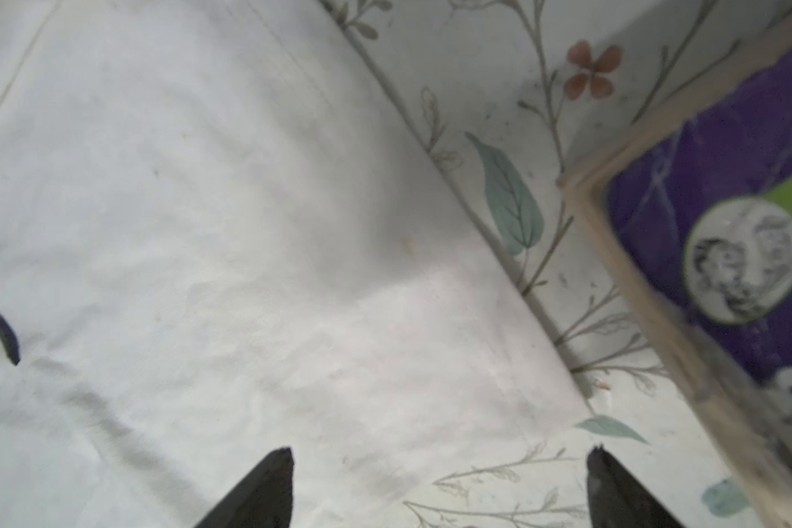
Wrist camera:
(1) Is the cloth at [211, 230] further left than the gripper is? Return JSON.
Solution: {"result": true}
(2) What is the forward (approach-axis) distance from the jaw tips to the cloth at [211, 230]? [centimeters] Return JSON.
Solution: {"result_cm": 6.2}
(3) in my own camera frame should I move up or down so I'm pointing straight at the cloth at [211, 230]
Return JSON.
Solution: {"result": "up"}
